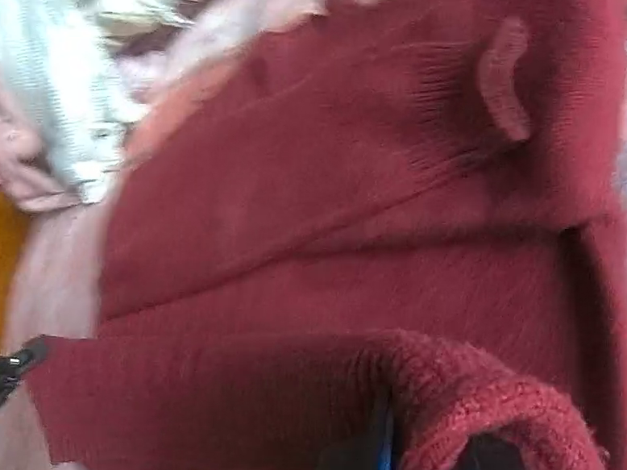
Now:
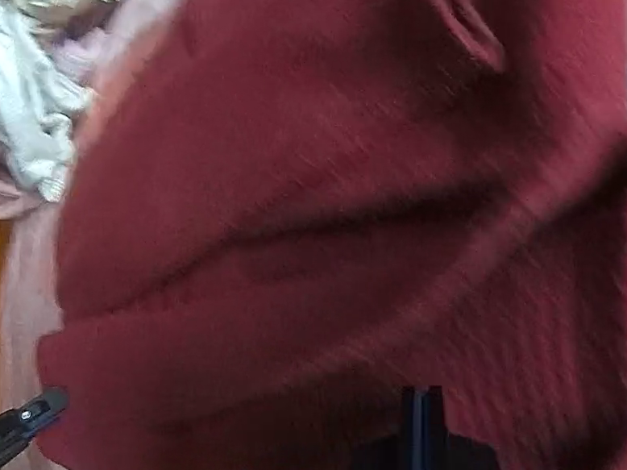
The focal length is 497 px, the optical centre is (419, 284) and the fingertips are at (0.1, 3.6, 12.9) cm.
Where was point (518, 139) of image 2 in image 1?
[533, 197]
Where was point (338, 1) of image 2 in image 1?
[401, 71]
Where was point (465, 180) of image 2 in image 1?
[488, 225]
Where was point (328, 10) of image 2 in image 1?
[393, 77]
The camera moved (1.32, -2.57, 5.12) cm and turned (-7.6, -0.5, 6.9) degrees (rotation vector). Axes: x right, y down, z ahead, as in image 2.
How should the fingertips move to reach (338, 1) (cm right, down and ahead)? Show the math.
In image 1: (401, 71)
Lens distortion: too large to triangulate
Depth by eye ≈ 18.6 cm
Right of the camera ≈ -3.5 cm
Down from the camera ≈ -12.1 cm
Offset = (right, down, depth) − fingertips = (-3.5, -12.1, 18.6) − (0.1, 3.6, 12.9) = (-3.6, -15.7, 5.7) cm
Would the fingertips close on that exact spot? no
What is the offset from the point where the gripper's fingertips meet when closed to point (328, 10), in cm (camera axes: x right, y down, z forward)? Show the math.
In image 1: (393, 77)
Lens distortion: too large to triangulate
Depth by eye ≈ 18.8 cm
Right of the camera ≈ -3.9 cm
Down from the camera ≈ -11.8 cm
Offset = (right, down, depth) − fingertips = (-3.9, -11.8, 18.8) − (0.1, 3.6, 12.9) = (-4.0, -15.4, 5.9) cm
Would the fingertips close on that exact spot? no
